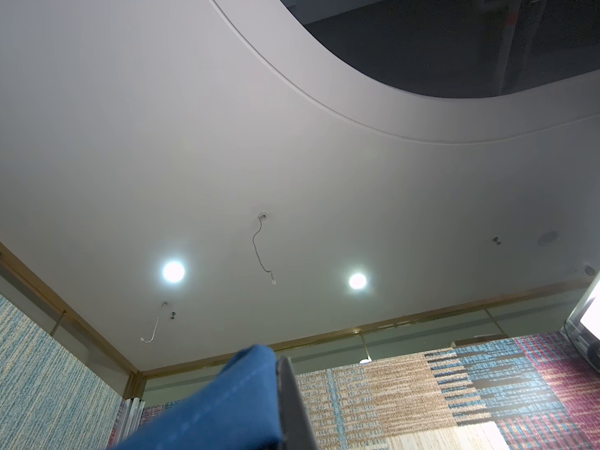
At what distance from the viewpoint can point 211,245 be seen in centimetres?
183.8

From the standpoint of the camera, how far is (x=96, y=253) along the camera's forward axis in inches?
68.53

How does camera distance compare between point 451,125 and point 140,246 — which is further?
point 140,246

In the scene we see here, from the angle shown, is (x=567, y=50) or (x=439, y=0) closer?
(x=439, y=0)

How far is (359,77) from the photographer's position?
136.7cm

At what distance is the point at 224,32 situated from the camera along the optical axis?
116.6 cm

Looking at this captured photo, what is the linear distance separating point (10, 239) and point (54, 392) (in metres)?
1.801

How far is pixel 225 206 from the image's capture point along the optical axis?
5.503 ft

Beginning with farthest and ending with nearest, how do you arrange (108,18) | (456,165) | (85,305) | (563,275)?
(563,275) > (85,305) > (456,165) > (108,18)

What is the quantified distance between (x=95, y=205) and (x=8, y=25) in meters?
0.860

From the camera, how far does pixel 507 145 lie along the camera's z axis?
5.634 feet

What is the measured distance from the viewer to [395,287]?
2.355 m

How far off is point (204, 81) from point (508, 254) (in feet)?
7.991

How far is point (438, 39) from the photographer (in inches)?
67.04

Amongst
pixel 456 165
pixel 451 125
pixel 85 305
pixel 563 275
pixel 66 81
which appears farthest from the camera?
pixel 563 275

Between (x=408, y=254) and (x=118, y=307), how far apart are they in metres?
2.263

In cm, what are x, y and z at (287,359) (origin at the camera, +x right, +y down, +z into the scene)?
(-0.5, 4.1, 9.1)

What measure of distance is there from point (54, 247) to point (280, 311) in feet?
5.503

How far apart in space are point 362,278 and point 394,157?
959 mm

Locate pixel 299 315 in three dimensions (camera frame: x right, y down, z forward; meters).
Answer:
(-0.023, 0.731, 2.413)

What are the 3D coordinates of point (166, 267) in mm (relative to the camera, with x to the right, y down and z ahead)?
(-959, 284, 1893)

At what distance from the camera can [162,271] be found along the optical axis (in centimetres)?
190.7

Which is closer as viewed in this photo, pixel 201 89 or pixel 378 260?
pixel 201 89
